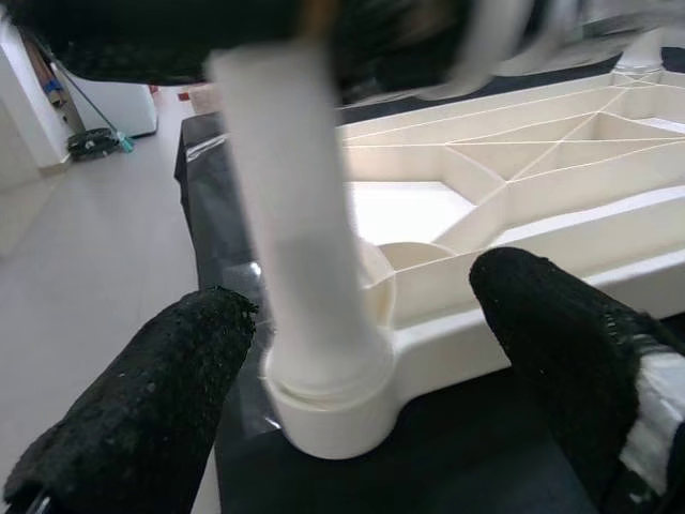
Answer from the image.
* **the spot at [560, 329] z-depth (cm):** 7
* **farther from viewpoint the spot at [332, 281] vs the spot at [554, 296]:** spot at [332, 281]
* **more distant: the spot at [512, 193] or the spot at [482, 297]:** spot at [512, 193]
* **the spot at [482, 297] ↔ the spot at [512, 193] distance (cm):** 18
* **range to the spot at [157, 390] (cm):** 6
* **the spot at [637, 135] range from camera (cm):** 33
